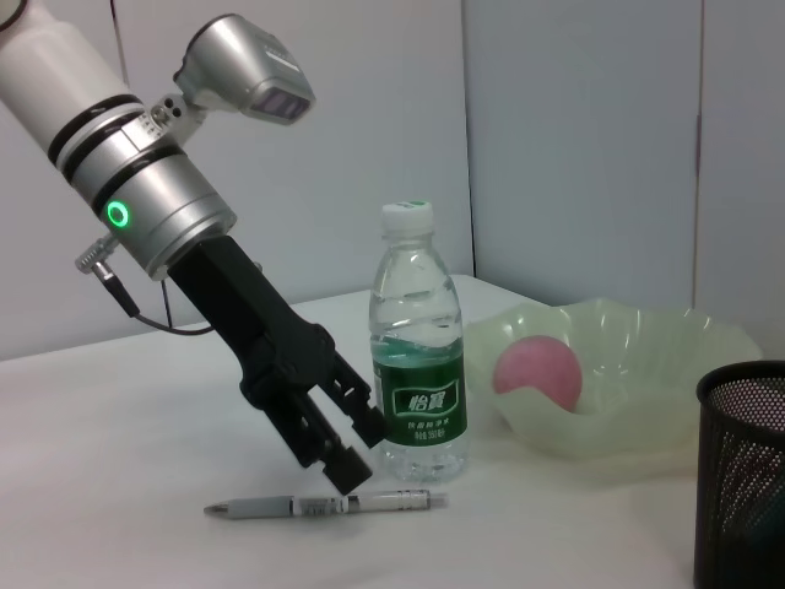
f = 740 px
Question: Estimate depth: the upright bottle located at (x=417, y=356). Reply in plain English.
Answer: The camera sees the upright bottle located at (x=417, y=356) at a depth of 45.8 centimetres.

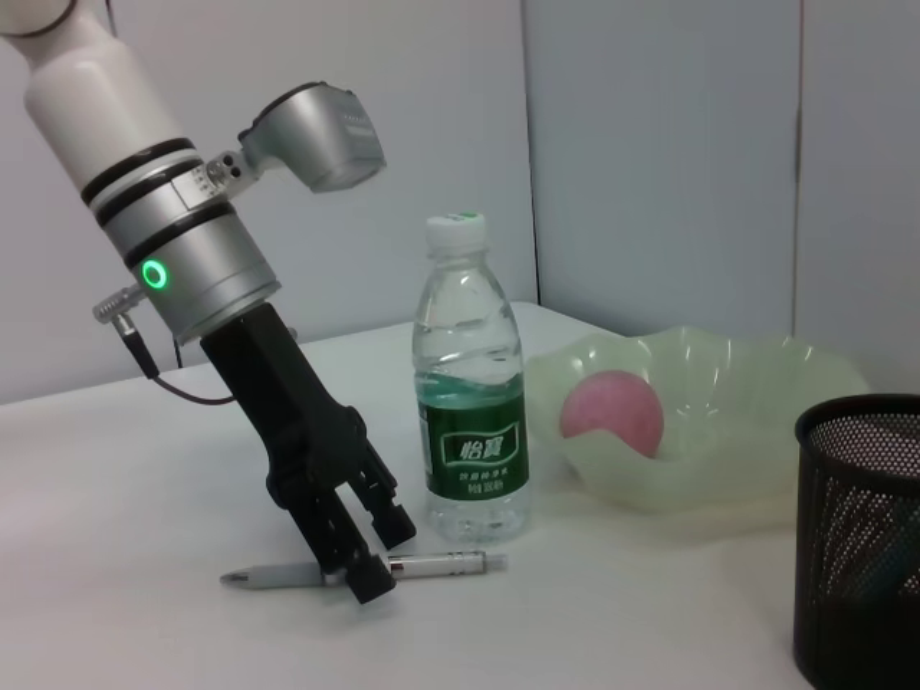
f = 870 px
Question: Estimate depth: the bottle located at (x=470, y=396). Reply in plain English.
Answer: The camera sees the bottle located at (x=470, y=396) at a depth of 45.6 centimetres.

